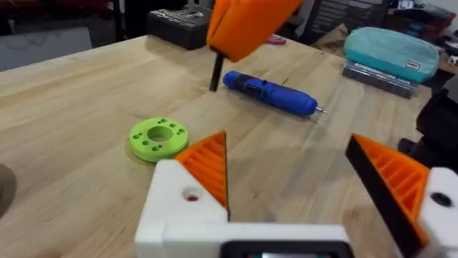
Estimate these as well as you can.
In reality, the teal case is 110mm wide.
